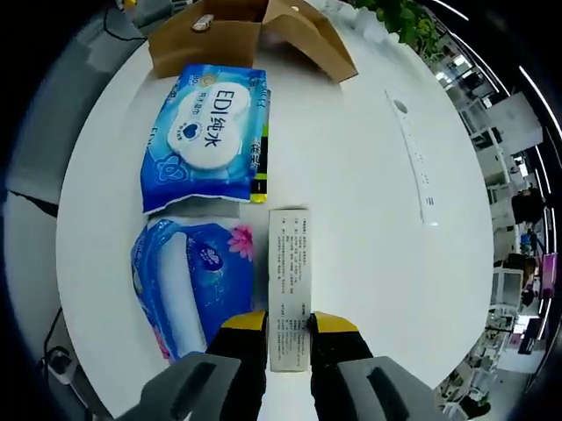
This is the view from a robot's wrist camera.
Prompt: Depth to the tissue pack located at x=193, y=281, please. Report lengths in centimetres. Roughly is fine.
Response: Close to 10 cm.

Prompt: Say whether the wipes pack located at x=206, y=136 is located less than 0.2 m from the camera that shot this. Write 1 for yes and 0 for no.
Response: 1

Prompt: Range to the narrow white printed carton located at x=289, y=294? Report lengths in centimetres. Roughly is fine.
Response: 11 cm or so.

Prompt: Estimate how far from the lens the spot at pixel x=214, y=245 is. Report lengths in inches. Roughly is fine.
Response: Around 4 in.

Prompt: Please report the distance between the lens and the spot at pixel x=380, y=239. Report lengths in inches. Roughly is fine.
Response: About 8 in from the camera.

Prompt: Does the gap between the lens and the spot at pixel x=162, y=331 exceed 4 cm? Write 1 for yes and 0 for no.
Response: 1

